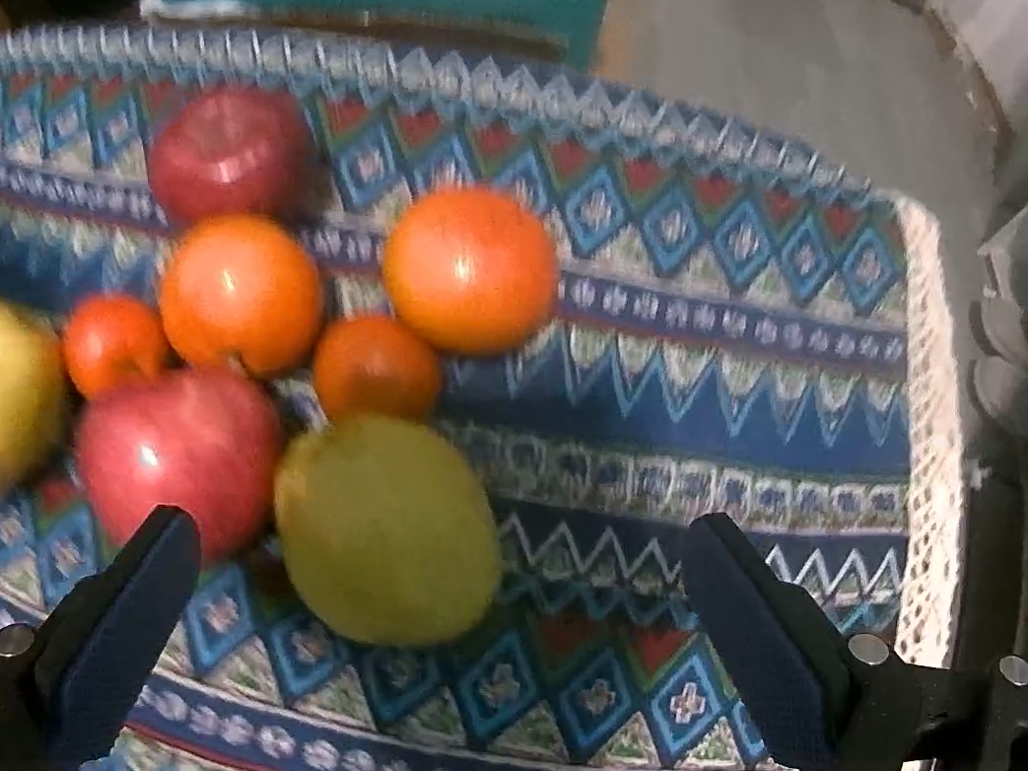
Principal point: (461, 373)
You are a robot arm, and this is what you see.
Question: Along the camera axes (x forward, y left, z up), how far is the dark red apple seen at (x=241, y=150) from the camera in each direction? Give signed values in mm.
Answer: (212, 73, 75)

